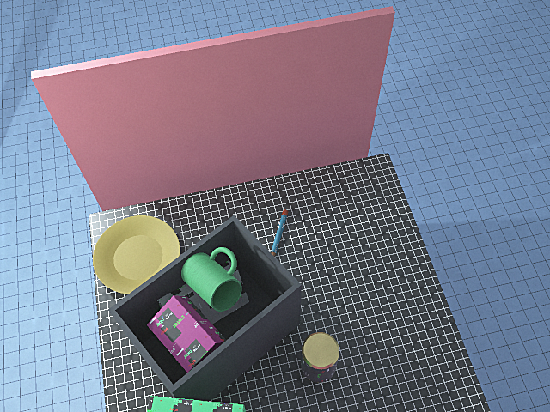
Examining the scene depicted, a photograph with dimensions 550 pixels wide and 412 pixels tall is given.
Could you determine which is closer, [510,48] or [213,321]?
[213,321]

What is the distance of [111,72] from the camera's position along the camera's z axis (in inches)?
50.89

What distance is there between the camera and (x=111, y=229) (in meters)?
1.439

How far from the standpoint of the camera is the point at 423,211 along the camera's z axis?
2.262 meters

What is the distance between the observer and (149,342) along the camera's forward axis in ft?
4.326

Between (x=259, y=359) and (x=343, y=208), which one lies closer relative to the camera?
(x=259, y=359)

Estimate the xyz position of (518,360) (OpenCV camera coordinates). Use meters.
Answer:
(0.785, 0.500, 1.978)

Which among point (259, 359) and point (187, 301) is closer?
point (187, 301)

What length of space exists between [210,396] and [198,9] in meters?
2.054

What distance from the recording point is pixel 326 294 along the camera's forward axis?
4.490ft

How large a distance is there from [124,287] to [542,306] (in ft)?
4.695

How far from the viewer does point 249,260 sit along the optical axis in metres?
1.306

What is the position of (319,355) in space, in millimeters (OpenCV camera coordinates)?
(86, 290, 1189)

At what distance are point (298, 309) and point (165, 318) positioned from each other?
10.81 inches

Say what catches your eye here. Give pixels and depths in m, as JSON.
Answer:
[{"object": "mug", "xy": [211, 277], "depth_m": 1.129}, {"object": "box", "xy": [186, 331], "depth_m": 1.121}]

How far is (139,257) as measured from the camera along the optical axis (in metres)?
1.420

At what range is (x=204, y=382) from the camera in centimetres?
114.2

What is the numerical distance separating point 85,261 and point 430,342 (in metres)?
1.341
